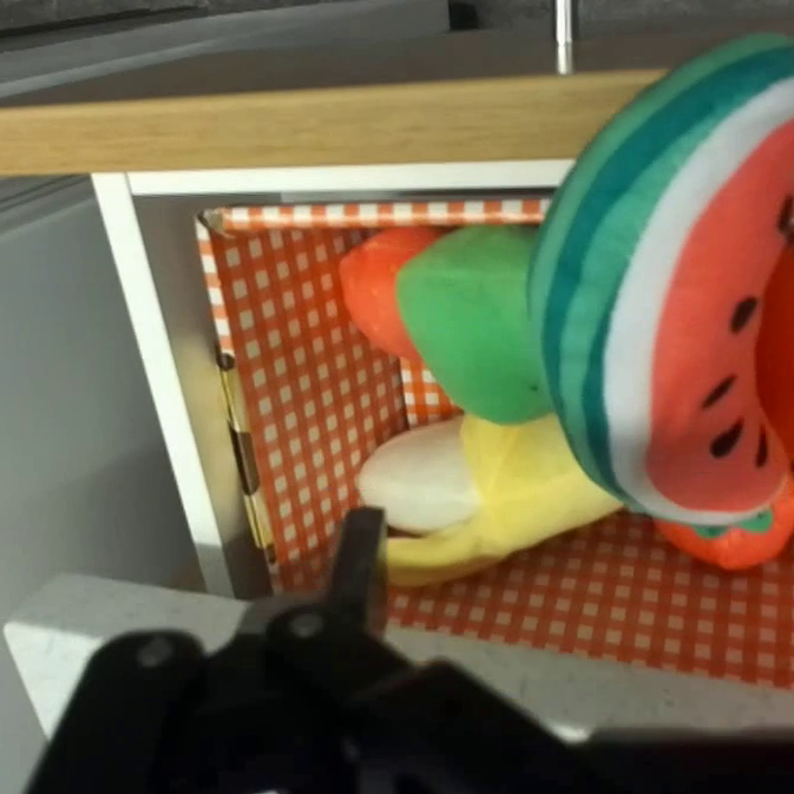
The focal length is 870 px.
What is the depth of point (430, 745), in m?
0.086
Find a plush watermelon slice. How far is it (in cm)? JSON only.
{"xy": [662, 240], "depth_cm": 16.0}
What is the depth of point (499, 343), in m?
0.256
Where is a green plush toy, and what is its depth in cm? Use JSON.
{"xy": [463, 299], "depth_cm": 25.8}
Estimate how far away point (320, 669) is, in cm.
10.6
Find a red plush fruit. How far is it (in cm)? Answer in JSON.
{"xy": [379, 257], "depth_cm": 29.9}
